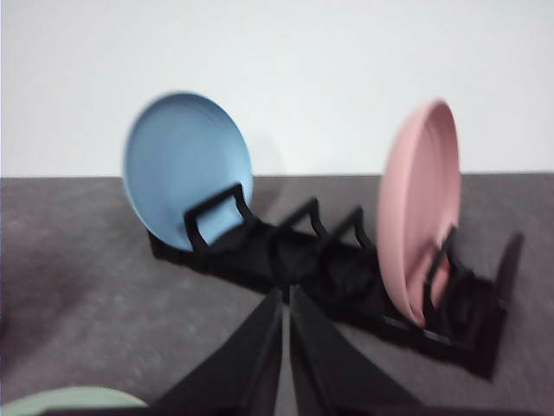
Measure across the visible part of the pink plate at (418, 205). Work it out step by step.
Actual span ≈ 16.9 cm
Opposite edges: (407, 317), (429, 103)
Span in the image = sqrt((429 - 407)^2 + (317 - 103)^2) = 215 px
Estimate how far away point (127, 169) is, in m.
0.429
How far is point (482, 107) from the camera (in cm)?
66.2
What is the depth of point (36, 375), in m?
0.348
